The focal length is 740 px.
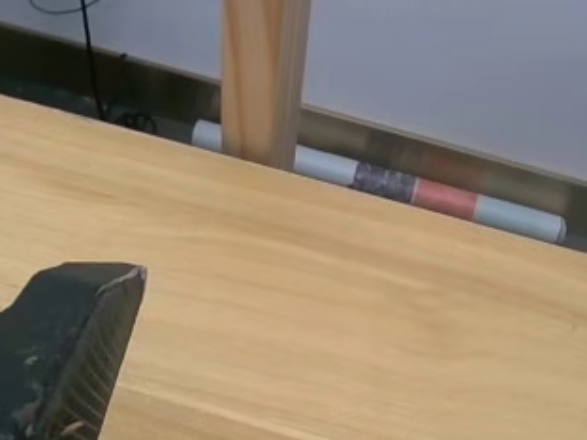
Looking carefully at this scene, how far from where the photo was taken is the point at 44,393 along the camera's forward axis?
0.064 metres

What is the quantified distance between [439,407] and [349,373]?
0.030 metres

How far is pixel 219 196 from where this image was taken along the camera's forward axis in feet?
0.951

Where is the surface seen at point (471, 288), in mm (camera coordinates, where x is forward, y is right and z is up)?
(258, 62, -24)

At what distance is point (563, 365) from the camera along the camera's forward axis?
23.4cm

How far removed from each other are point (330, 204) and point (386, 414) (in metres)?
0.094

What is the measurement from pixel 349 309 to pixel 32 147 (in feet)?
0.477

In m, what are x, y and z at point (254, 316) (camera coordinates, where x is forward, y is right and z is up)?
(0.250, -0.013, -0.033)

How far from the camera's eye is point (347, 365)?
0.775ft

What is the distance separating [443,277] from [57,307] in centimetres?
20.1

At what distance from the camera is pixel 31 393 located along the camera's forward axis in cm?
6.3

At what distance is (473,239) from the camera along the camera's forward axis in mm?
274

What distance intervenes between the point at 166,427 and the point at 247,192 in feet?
0.340

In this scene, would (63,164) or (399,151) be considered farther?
(399,151)

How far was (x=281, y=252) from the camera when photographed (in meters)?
0.271

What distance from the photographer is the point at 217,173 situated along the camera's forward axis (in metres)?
0.297

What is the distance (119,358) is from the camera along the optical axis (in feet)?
0.292

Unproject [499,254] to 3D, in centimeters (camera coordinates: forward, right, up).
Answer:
(26.9, 7.5, -1.3)

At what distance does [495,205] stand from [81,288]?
3.394ft

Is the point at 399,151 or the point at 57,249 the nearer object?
the point at 57,249
